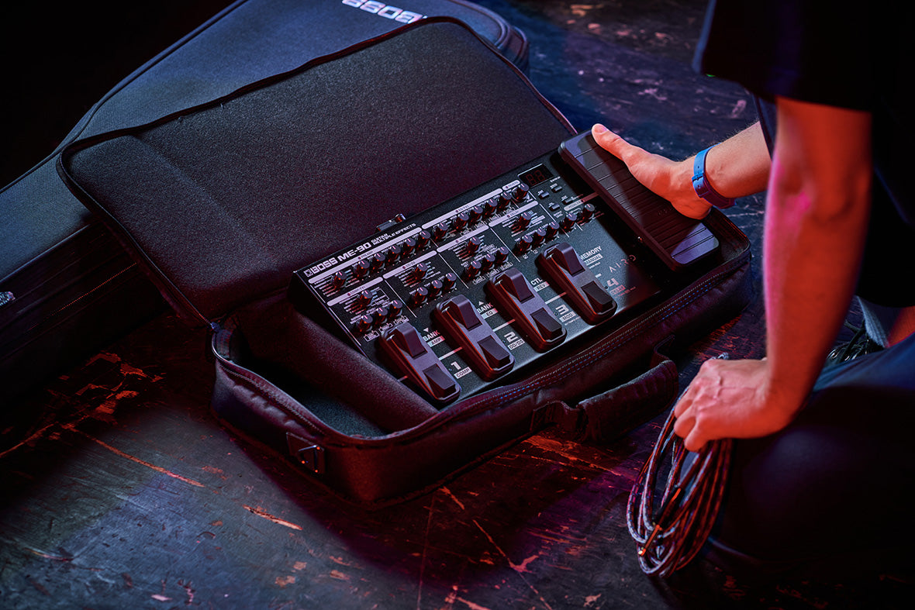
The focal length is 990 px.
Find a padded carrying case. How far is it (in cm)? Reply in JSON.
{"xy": [328, 199], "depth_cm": 119.6}
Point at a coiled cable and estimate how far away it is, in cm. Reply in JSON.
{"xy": [677, 502], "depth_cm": 100.0}
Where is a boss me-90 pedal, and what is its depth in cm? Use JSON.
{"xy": [506, 273], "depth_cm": 112.2}
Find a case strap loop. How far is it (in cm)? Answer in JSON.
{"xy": [616, 406], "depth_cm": 106.3}
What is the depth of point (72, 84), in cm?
147.7
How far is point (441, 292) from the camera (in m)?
1.119
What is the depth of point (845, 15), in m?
0.778
